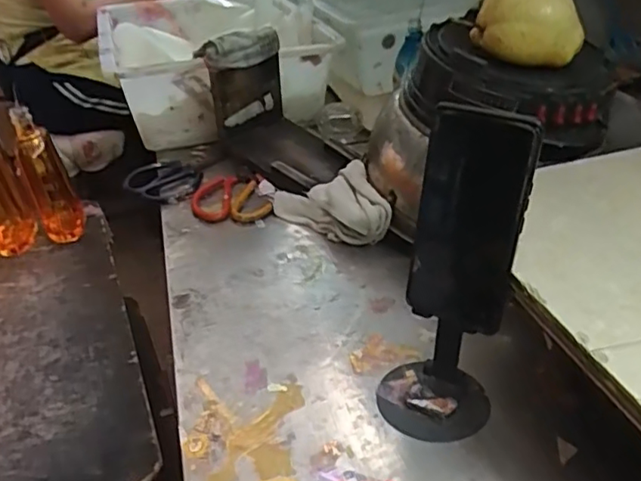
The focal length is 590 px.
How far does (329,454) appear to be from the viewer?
455 mm

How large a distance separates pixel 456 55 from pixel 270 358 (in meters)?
0.366

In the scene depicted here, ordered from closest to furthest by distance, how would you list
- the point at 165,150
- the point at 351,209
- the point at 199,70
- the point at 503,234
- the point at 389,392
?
the point at 503,234
the point at 389,392
the point at 351,209
the point at 199,70
the point at 165,150

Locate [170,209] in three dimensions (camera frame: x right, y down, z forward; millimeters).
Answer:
(-195, -41, 764)

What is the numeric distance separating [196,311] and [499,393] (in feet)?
0.991

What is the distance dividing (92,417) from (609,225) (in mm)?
522

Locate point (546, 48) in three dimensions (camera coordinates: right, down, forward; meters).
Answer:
(0.222, -0.189, 0.579)

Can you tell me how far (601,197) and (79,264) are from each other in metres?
0.663

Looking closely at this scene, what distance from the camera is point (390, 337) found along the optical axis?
57.1cm

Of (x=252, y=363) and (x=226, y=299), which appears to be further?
(x=226, y=299)

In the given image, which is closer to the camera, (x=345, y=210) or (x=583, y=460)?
(x=583, y=460)

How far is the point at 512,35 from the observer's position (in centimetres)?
57.2

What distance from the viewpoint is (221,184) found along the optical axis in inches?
31.45

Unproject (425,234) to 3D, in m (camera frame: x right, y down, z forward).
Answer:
(0.082, -0.004, 0.460)

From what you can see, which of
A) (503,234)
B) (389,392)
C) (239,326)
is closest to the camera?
(503,234)

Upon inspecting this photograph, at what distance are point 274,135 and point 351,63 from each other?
215 mm

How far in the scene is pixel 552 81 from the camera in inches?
22.94

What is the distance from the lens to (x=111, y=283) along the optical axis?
78.7 centimetres

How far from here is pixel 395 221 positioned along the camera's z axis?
684 mm

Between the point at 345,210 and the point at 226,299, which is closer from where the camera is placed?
the point at 226,299

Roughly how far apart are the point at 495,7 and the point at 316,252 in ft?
1.062

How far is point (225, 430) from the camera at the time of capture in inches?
18.80

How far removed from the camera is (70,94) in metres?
1.407
